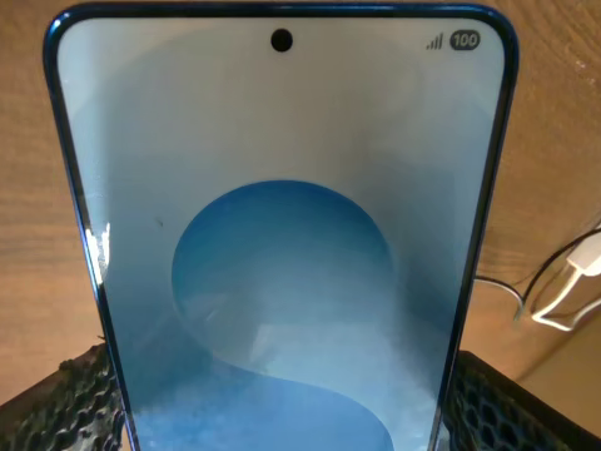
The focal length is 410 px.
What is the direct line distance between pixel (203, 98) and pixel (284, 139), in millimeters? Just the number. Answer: 14
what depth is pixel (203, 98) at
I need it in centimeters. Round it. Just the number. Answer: 6
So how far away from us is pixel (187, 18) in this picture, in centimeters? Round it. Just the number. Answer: 6
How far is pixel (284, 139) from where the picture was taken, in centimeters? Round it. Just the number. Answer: 7
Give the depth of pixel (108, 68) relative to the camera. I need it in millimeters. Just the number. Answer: 62
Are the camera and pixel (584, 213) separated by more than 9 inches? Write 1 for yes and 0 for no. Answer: 1
